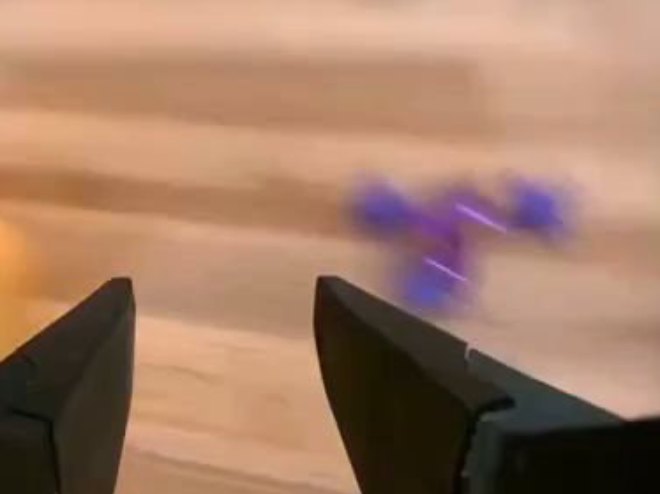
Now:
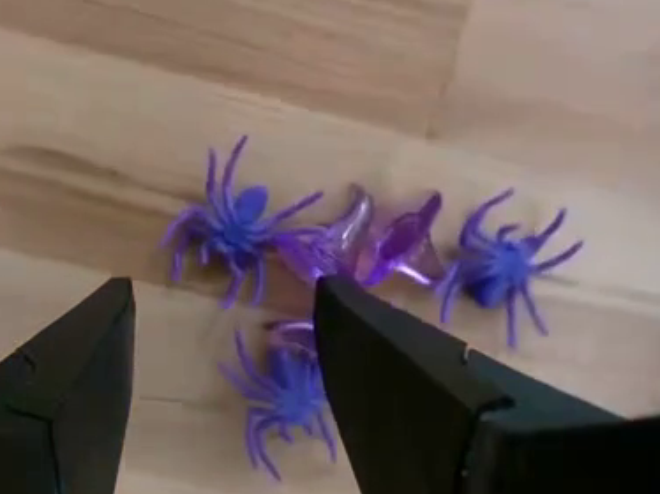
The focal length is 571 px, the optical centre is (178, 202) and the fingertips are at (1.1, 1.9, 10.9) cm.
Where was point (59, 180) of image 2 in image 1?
[281, 191]
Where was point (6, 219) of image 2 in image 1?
[258, 214]
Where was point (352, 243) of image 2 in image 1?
[451, 210]
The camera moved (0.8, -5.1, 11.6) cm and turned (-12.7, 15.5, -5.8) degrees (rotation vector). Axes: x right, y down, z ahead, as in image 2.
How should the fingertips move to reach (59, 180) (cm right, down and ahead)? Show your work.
Same point in image 1: (281, 191)
Lens distortion: small
Without the rotation = (281, 191) rotated by (12.7, -15.5, 5.8) degrees = (133, 65)
Shift in y = 65 − 180 = -115 px
Pixels from centre = 65 − 202 = -137 px
Depth = (focal length × move down − pixels from centre × move ahead) ÷ shift = (571 × (-5.1) − (-137) × 11.6) ÷ (-115) = (-2912.1 − (-1589.2)) ÷ (-115) = -1322.9 ÷ (-115) = 11.5 cm
Right of the camera = (x − centre x) × depth ÷ focal length = (59 − 178) × 11.5 ÷ 571 = -2.4 cm
Down from the camera = (y − centre y) × depth ÷ focal length = (180 − 202) × 11.5 ÷ 571 = -0.4 cm
Offset = (right, down, depth) − fingertips = (-2.4, -0.4, 11.5) − (1.1, 1.9, 10.9) = (-3.5, -2.3, 0.6) cm
Between the fingers? no
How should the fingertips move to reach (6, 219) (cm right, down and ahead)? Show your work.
Same point in image 1: (258, 214)
Lens distortion: small
Without the rotation = (258, 214) rotated by (12.7, -15.5, 5.8) degrees = (107, 86)
Shift in y = 86 − 219 = -133 px
Pixels from centre = 86 − 202 = -116 px
Depth = (focal length × move down − pixels from centre × move ahead) ÷ shift = (571 × (-5.1) − (-116) × 11.6) ÷ (-133) = (-2912.1 − (-1345.6)) ÷ (-133) = -1566.5 ÷ (-133) = 11.8 cm
Right of the camera = (x − centre x) × depth ÷ focal length = (6 − 178) × 11.8 ÷ 571 = -3.6 cm
Down from the camera = (y − centre y) × depth ÷ focal length = (219 − 202) × 11.8 ÷ 571 = 0.4 cm
Offset = (right, down, depth) − fingertips = (-3.6, 0.4, 11.8) − (1.1, 1.9, 10.9) = (-4.7, -1.5, 0.9) cm
Between the fingers? maybe
